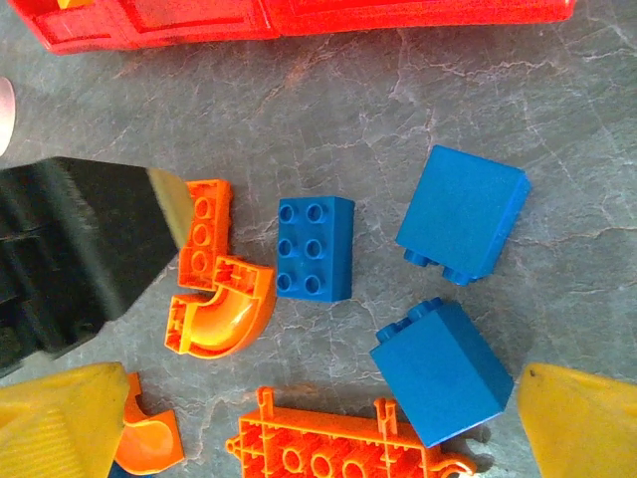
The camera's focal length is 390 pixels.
Is the gripper currently to the right of the blue brick near <443, 370>, so that it must move left? Reply YES or NO.

NO

How far must the end effector move forward until its tips are level with the blue brick near <443, 370> in centimetres?

3.1 centimetres

